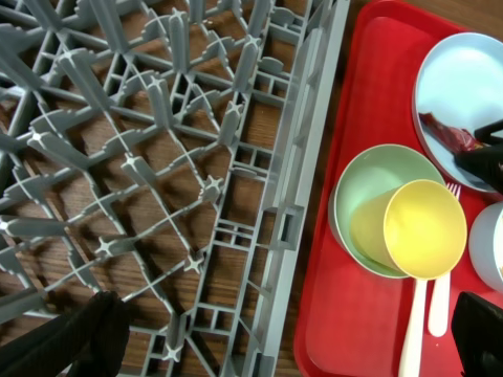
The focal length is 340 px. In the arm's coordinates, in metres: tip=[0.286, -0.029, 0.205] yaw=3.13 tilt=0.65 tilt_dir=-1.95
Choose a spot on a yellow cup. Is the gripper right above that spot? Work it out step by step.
Yellow cup: pixel (408, 224)
Going straight down, the gripper lands at: (225, 261)
Offset right in the image ≈ 0.167 m
Offset up in the image ≈ 0.034 m
Image right, in the arm's axes = (cos(yaw), sin(yaw)) = (cos(3.13), sin(3.13)) = (-1.000, 0.012)
Image up, in the arm's axes = (-sin(yaw), cos(yaw)) = (-0.012, -1.000)
Move = offset right × image right + offset up × image up = 0.167 × (-1.000, 0.012) + 0.034 × (-0.012, -1.000) = (-0.167, -0.032) m
New position = tip + move = (0.286, -0.029) + (-0.167, -0.032) = (0.119, -0.061) m
Length of the move = √((-0.167)² + (-0.032)²) = 0.170 m
Lined up (within 0.02 m)? 0.170 ≥ 0.02, so no
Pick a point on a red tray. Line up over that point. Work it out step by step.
Red tray: pixel (356, 303)
Going straight down, the gripper lands at: (225, 261)
Offset right in the image ≈ 0.129 m
Offset up in the image ≈ -0.043 m
Image right, in the arm's axes = (cos(yaw), sin(yaw)) = (cos(3.13), sin(3.13)) = (-1.000, 0.012)
Image up, in the arm's axes = (-sin(yaw), cos(yaw)) = (-0.012, -1.000)
Move = offset right × image right + offset up × image up = 0.129 × (-1.000, 0.012) + (-0.043) × (-0.012, -1.000) = (-0.128, 0.045) m
New position = tip + move = (0.286, -0.029) + (-0.128, 0.045) = (0.158, 0.016) m
Length of the move = √((-0.128)² + 0.045²) = 0.136 m
Lined up to begin with (within 0.02 m)? 0.136 ≥ 0.02, so no
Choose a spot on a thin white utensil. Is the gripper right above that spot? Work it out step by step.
Thin white utensil: pixel (438, 317)
Going straight down, the gripper lands at: (225, 261)
Offset right in the image ≈ 0.217 m
Offset up in the image ≈ -0.059 m
Image right, in the arm's axes = (cos(yaw), sin(yaw)) = (cos(3.13), sin(3.13)) = (-1.000, 0.012)
Image up, in the arm's axes = (-sin(yaw), cos(yaw)) = (-0.012, -1.000)
Move = offset right × image right + offset up × image up = 0.217 × (-1.000, 0.012) + (-0.059) × (-0.012, -1.000) = (-0.216, 0.062) m
New position = tip + move = (0.286, -0.029) + (-0.216, 0.062) = (0.070, 0.033) m
Length of the move = √((-0.216)² + 0.062²) = 0.225 m
Lined up (within 0.02 m)? 0.225 ≥ 0.02, so no
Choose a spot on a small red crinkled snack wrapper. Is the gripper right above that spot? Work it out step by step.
Small red crinkled snack wrapper: pixel (456, 137)
Going straight down, the gripper lands at: (225, 261)
Offset right in the image ≈ 0.242 m
Offset up in the image ≈ 0.131 m
Image right, in the arm's axes = (cos(yaw), sin(yaw)) = (cos(3.13), sin(3.13)) = (-1.000, 0.012)
Image up, in the arm's axes = (-sin(yaw), cos(yaw)) = (-0.012, -1.000)
Move = offset right × image right + offset up × image up = 0.242 × (-1.000, 0.012) + 0.131 × (-0.012, -1.000) = (-0.244, -0.128) m
New position = tip + move = (0.286, -0.029) + (-0.244, -0.128) = (0.042, -0.157) m
Length of the move = √((-0.244)² + (-0.128)²) = 0.276 m
Lined up (within 0.02 m)? 0.276 ≥ 0.02, so no
